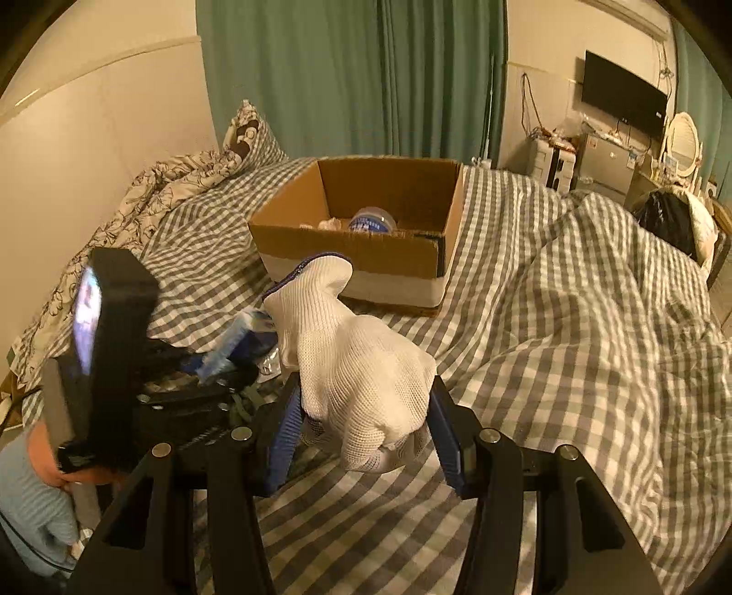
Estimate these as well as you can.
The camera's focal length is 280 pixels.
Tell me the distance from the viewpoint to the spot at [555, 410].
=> 0.134 metres.
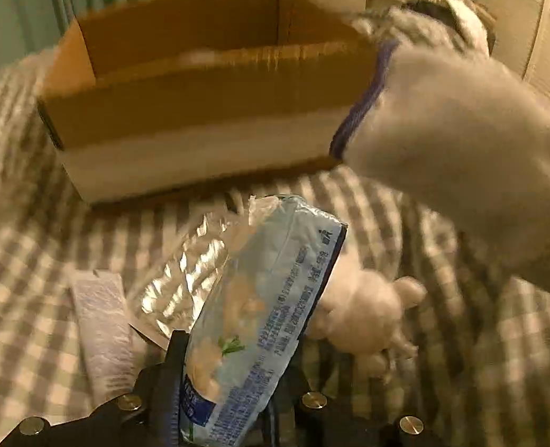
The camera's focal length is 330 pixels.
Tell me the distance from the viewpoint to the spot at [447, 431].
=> 0.115 metres.
